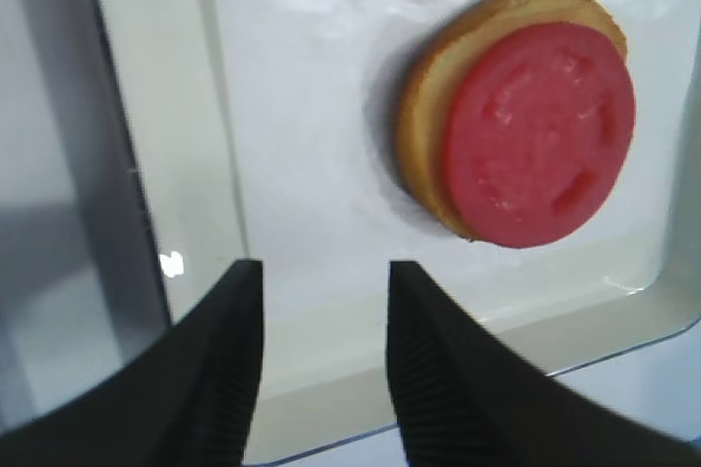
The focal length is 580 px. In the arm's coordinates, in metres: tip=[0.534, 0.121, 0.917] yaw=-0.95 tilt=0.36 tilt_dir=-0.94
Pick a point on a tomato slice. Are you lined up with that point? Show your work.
Tomato slice: pixel (539, 136)
Going straight down, the gripper lands at: (234, 161)
Error right in the image ≈ 0.105 m
Error up in the image ≈ 0.005 m
Image right, in the arm's axes = (cos(yaw), sin(yaw)) = (cos(-0.95), sin(-0.95)) = (0.582, -0.813)
Image up, in the arm's axes = (-sin(yaw), cos(yaw)) = (0.813, 0.582)
Move = error right × image right + error up × image up = 0.105 × (0.582, -0.813) + 0.005 × (0.813, 0.582) = (0.065, -0.082) m
Goal = tip + move = (0.534, 0.121) + (0.065, -0.082) = (0.599, 0.039) m
Length of the move = √(0.065² + (-0.082)²) = 0.105 m
Lined up (within 0.02 m)? 0.105 ≥ 0.02, so no
